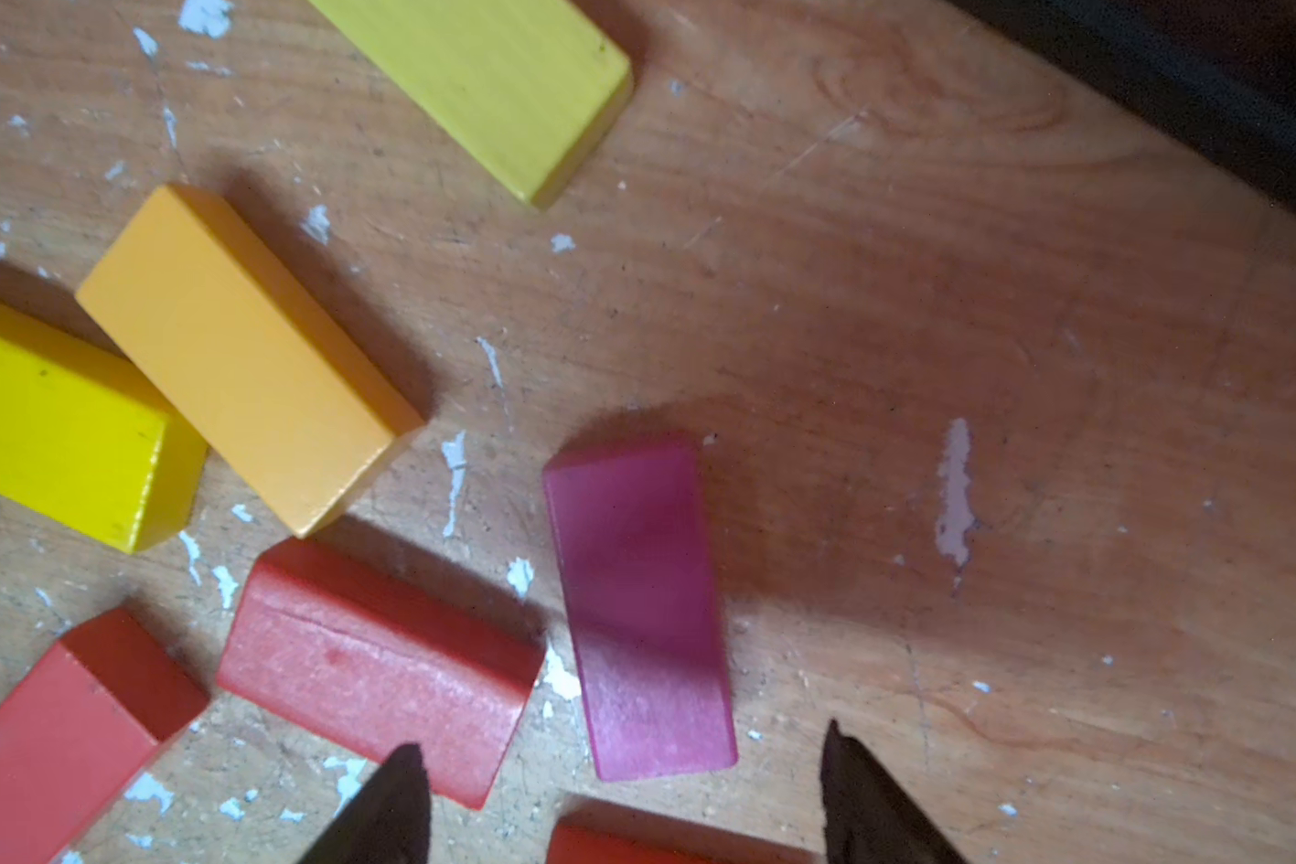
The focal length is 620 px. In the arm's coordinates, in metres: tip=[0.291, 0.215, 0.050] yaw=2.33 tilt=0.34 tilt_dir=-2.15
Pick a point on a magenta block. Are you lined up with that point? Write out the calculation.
Magenta block: at (637, 601)
Going straight down, the gripper lands at: (641, 693)
Offset right in the picture ≈ 0.000 m
Offset up in the picture ≈ 0.017 m
Picture right, in the arm's axes = (cos(yaw), sin(yaw)) = (cos(2.33), sin(2.33)) = (-0.688, 0.725)
Picture up, in the arm's axes = (-sin(yaw), cos(yaw)) = (-0.725, -0.688)
Move = offset right * picture right + offset up * picture up = 0.000 * (-0.688, 0.725) + 0.017 * (-0.725, -0.688) = (-0.012, -0.012) m
Goal = tip + move = (0.291, 0.215) + (-0.012, -0.012) = (0.279, 0.203) m
Distance to move = sqrt((-0.012)^2 + (-0.012)^2) = 0.017 m
Lined up (within 0.02 m)? 0.017 < 0.02, so yes
